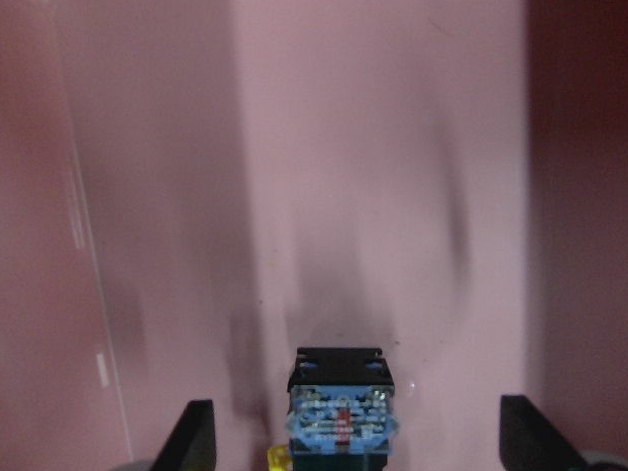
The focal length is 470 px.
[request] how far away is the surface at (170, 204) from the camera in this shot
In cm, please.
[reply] about 16.2 cm
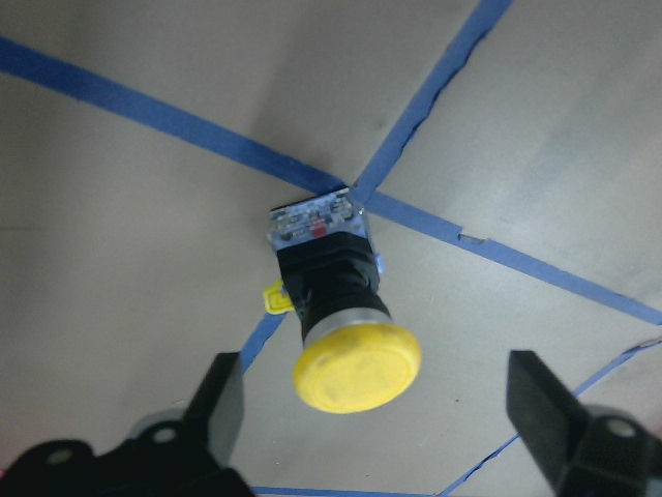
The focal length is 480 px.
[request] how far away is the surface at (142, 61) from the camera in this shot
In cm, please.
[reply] about 15.4 cm
